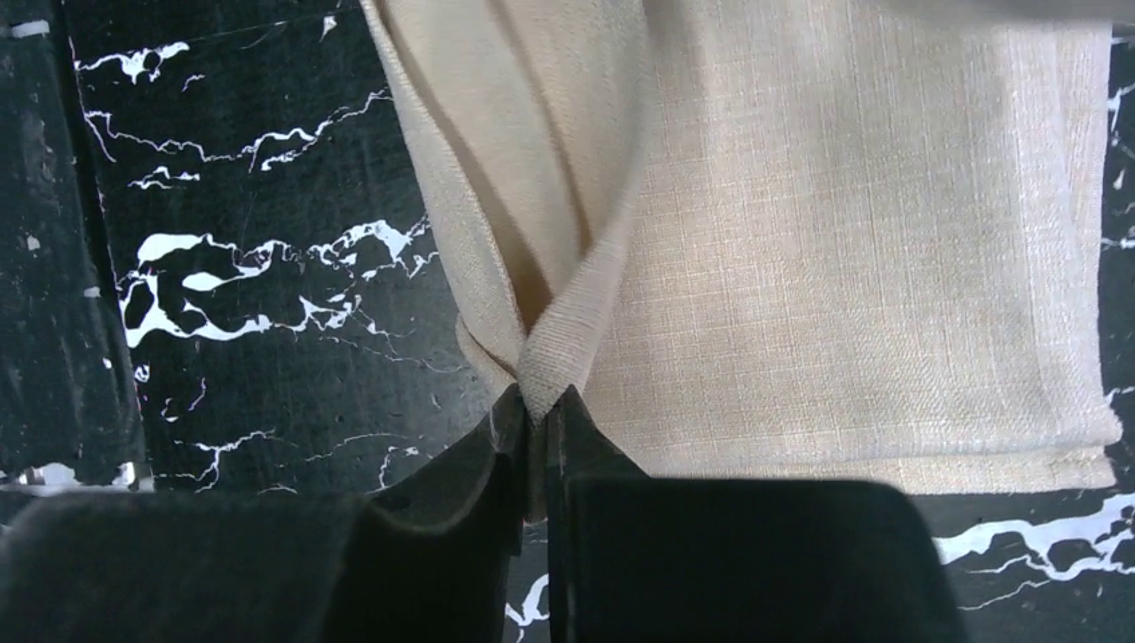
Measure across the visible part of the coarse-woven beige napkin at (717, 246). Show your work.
Actual size ~ 19.7 cm
Edges: (439, 246), (1098, 246)
Apparent size = 1098 - 439 = 659 px
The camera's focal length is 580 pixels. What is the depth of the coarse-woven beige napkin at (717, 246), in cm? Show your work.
Depth = focal length * actual size / apparent size = 580 * 19.7 / 659 = 17.3 cm
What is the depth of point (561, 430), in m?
0.11
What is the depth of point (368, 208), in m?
0.20
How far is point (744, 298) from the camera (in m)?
0.18
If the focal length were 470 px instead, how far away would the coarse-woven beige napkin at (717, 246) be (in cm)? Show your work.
Depth = focal length * actual size / apparent size = 470 * 19.7 / 659 = 14.1 cm
